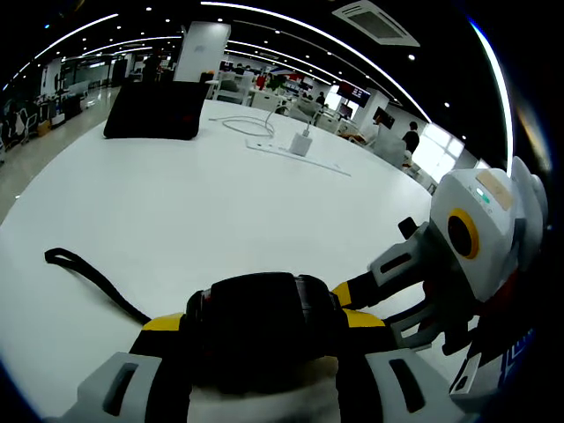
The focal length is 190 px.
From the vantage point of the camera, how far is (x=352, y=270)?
0.213 meters

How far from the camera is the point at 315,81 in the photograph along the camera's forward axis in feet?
16.115

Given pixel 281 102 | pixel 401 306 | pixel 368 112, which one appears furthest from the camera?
pixel 368 112

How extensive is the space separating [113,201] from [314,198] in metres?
0.301

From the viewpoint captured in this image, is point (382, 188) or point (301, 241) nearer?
point (301, 241)

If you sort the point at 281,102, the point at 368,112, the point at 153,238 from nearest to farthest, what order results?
the point at 153,238 < the point at 281,102 < the point at 368,112

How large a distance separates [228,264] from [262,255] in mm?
37

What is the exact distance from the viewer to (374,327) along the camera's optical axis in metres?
0.071

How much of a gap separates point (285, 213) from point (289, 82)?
6.639m

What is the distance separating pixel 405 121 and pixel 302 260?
713.6 centimetres

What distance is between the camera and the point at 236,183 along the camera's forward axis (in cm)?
26.8

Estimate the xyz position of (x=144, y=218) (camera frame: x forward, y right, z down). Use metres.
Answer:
(0.171, -0.136, -0.006)

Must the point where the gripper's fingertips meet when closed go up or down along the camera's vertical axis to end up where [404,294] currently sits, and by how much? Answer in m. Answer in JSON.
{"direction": "down", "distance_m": 0.046}

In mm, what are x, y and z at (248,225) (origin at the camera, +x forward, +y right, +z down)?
(215, -25, 1)

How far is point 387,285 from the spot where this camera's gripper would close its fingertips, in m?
0.087

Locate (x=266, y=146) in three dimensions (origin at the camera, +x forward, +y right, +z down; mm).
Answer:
(418, -9, -184)

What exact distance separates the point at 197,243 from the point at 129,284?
7.9 cm

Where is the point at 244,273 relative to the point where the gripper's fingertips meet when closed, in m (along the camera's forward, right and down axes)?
(0.053, -0.028, -0.013)

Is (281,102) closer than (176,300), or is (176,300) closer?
(176,300)

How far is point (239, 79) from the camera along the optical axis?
2221 mm

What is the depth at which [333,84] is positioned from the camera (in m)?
4.784

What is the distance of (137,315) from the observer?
9.9 cm

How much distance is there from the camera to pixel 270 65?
4.705 metres

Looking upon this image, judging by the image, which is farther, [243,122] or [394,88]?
[394,88]

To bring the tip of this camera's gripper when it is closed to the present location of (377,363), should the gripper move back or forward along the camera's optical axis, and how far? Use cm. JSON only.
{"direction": "back", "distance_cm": 7.0}

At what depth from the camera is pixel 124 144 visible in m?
0.264

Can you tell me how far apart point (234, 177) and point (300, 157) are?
22.0cm
